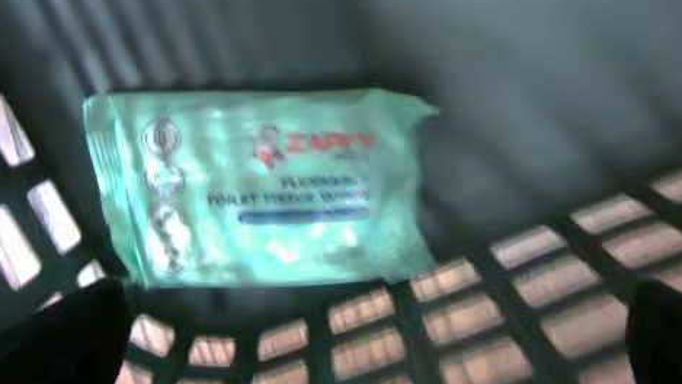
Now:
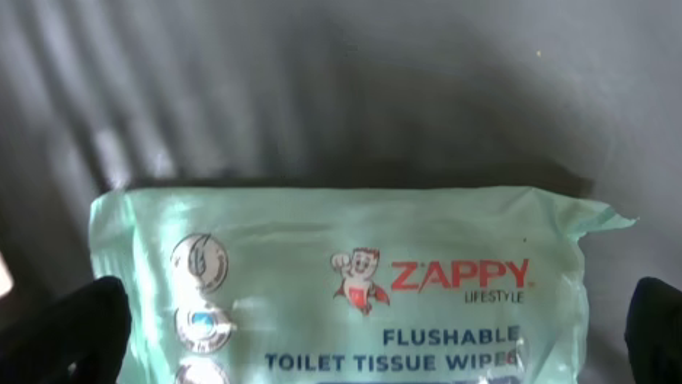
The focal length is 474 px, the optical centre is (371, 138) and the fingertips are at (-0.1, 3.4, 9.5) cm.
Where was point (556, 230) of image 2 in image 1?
[391, 115]
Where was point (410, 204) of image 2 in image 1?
[298, 100]
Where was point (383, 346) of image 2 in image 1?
[282, 189]
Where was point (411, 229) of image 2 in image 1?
[299, 115]
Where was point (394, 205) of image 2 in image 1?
[288, 101]
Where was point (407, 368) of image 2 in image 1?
[297, 202]
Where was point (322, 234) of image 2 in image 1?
[242, 119]
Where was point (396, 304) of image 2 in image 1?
[289, 161]
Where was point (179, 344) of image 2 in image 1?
[149, 191]
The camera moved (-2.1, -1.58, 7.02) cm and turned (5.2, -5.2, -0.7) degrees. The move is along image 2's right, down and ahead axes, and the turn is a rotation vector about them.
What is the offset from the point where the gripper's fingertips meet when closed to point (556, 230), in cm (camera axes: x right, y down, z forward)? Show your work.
Match in image 1: (391, 115)
Lens distortion: small
Corrected for the turn = (391, 115) rotated by (-5.2, 5.2, 0.7) degrees = (434, 159)
Disparity in x = 434 − 556 = -122 px
Pixels from centre = 434 − 371 = 63 px
Depth = (focal length × move right − pixels from centre × move ahead) / disparity = (474 × (-2.1) − 63 × 7.02) / (-122) = (-995.4 − 442.26) / (-122) = -1437.66 / (-122) = 11.8 cm
Right of the camera = (x − centre x) × depth / focal length = (556 − 371) × 11.8 / 474 = 4.6 cm
Down from the camera = (y − centre y) × depth / focal length = (230 − 138) × 11.8 / 474 = 2.3 cm
Offset = (right, down, depth) − fingertips = (4.6, 2.3, 11.8) − (-0.1, 3.4, 9.5) = (4.7, -1.1, 2.3) cm
Is that point where the fingertips would close? no
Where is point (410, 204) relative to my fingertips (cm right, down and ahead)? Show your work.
Match in image 1: (298, 100)
Lens distortion: small
Corrected for the turn = (298, 100) rotated by (-5.2, 5.2, 0.7) degrees = (342, 143)
Disparity in x = 342 − 410 = -68 px
Pixels from centre = 342 − 371 = -29 px
Depth = (focal length × move right − pixels from centre × move ahead) / disparity = (474 × (-2.1) − (-29) × 7.02) / (-68) = (-995.4 − (-203.58)) / (-68) = -791.82 / (-68) = 11.6 cm
Right of the camera = (x − centre x) × depth / focal length = (410 − 371) × 11.6 / 474 = 1.0 cm
Down from the camera = (y − centre y) × depth / focal length = (204 − 138) × 11.6 / 474 = 1.6 cm
Offset = (right, down, depth) − fingertips = (1.0, 1.6, 11.6) − (-0.1, 3.4, 9.5) = (1.1, -1.8, 2.1) cm
Is that point where the fingertips would close? no
